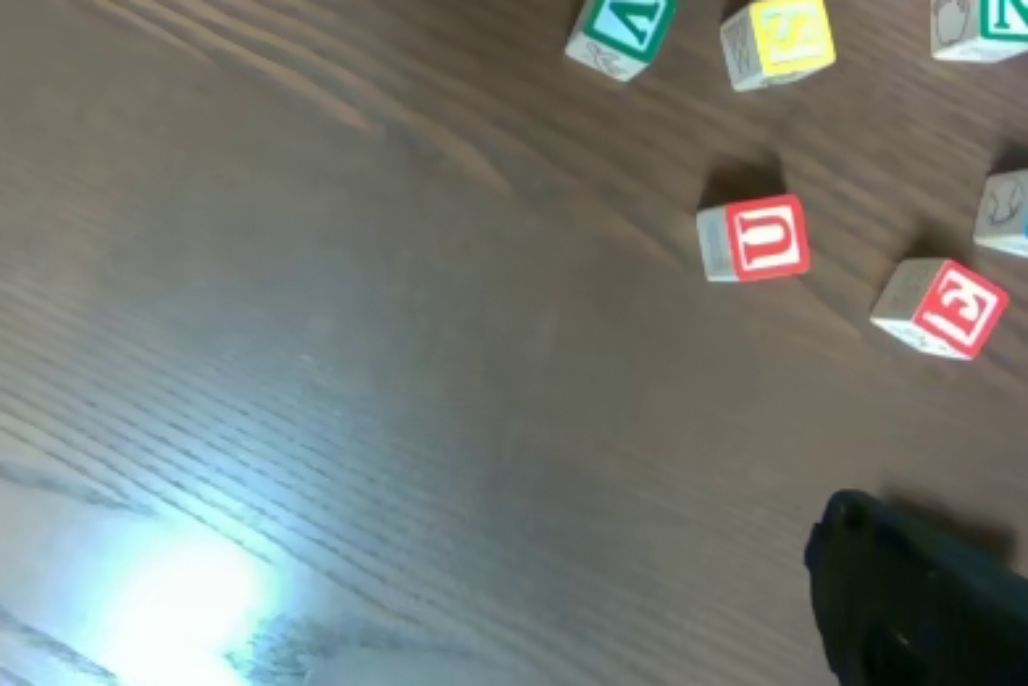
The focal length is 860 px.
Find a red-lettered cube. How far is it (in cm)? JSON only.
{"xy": [753, 235], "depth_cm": 33.0}
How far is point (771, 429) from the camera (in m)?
0.357
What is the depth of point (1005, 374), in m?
0.360
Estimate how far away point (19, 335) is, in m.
0.353
